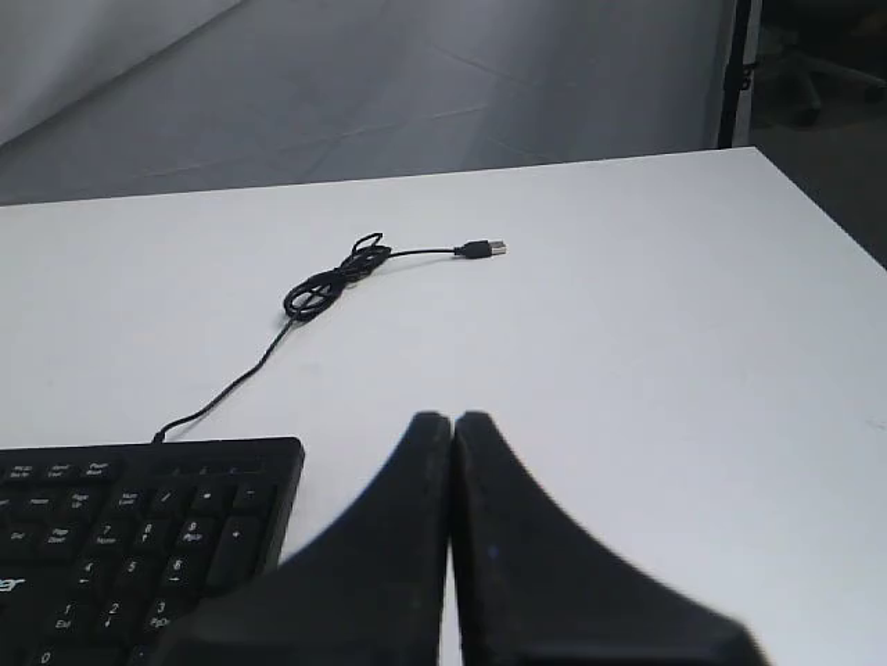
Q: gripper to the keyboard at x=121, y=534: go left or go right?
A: left
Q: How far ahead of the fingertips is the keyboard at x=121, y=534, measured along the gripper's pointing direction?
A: approximately 154 mm
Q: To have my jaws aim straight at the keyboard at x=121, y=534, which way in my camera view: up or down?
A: down
